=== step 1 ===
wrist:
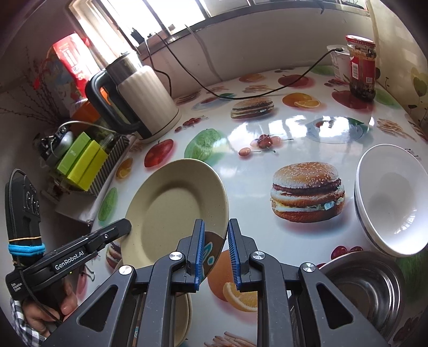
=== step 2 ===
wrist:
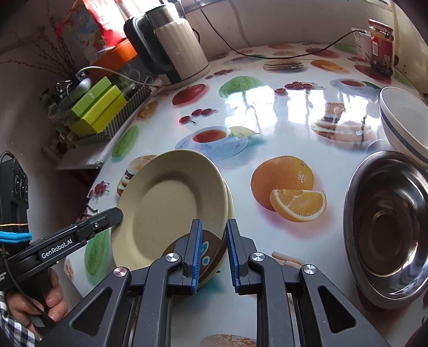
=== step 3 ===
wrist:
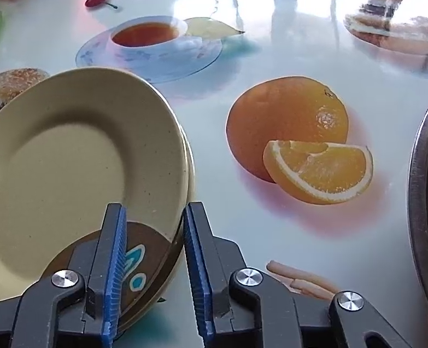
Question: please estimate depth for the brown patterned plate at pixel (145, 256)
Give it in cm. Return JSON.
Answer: {"value_cm": 12}

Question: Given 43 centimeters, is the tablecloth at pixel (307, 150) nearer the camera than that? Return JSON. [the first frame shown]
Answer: {"value": true}

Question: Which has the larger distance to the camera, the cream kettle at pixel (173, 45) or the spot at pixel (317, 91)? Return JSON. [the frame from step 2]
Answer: {"value": "cream kettle at pixel (173, 45)"}

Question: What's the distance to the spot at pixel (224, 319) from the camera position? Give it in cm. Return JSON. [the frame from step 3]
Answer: {"value_cm": 8}

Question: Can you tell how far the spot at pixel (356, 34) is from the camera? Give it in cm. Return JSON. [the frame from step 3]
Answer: {"value_cm": 19}

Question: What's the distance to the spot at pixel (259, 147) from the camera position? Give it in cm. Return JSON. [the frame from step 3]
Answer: {"value_cm": 17}

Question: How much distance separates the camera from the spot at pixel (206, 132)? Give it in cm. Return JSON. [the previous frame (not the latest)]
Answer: {"value_cm": 25}

